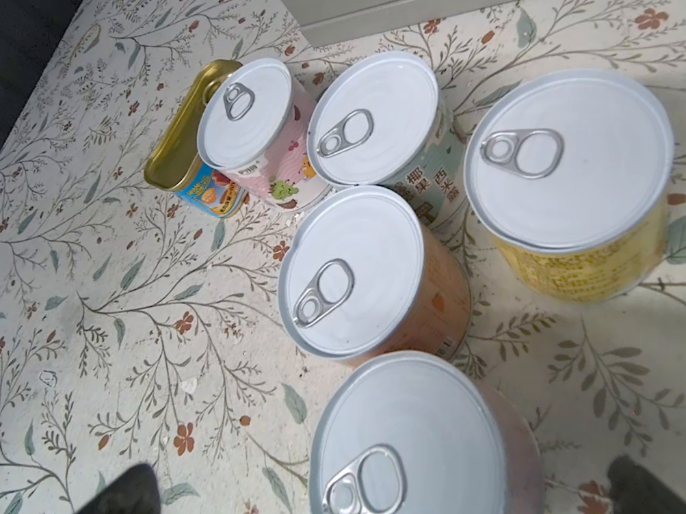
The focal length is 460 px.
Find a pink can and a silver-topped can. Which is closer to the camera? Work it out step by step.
Pink can: pixel (258, 109), depth ≈ 28.1 cm
Silver-topped can: pixel (373, 280), depth ≈ 19.4 cm
Compare the depths: 19.4 < 28.1
Answer: silver-topped can
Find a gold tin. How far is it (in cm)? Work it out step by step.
Location: (569, 152)
Edge pixels: (464, 176), (665, 192)
Span in the image = √((665 - 464)² + (192 - 176)²) = 202 px
True span ≈ 7.2 cm
Distance from the camera = focal length × true span / span in the image = 460 × 7.2 / 202 = 16.4 cm
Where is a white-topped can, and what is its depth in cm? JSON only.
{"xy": [427, 476], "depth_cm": 15.4}
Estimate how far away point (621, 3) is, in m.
0.262
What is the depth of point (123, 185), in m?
0.440
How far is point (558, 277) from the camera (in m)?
0.183
